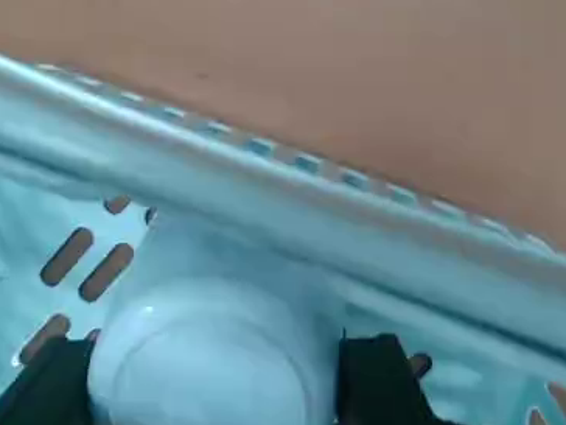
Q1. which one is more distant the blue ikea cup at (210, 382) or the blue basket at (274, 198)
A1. the blue ikea cup

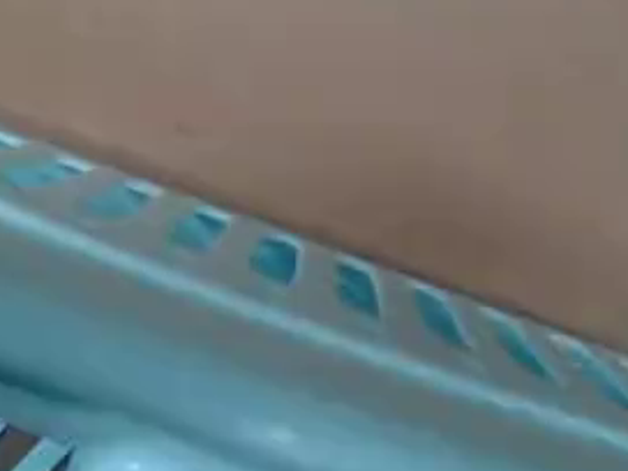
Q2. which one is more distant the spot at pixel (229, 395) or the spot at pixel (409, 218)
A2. the spot at pixel (409, 218)

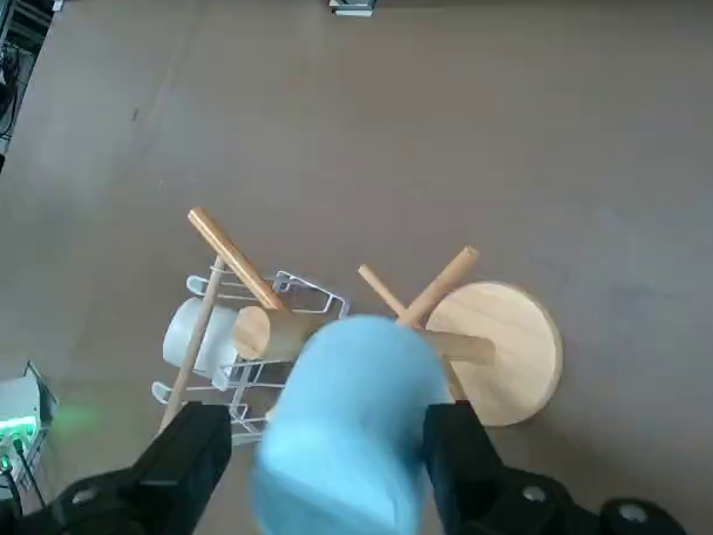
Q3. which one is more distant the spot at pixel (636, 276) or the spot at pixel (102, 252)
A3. the spot at pixel (102, 252)

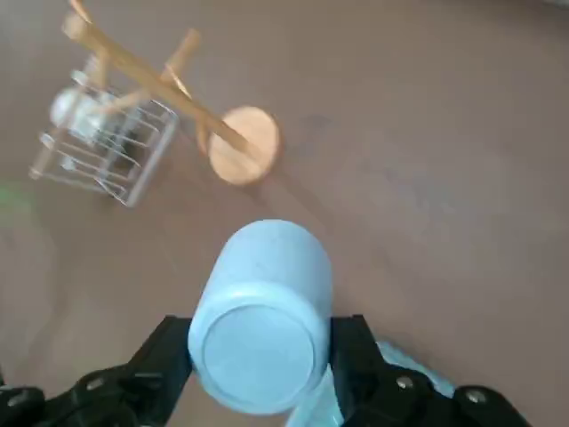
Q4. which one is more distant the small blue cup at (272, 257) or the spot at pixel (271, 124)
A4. the spot at pixel (271, 124)

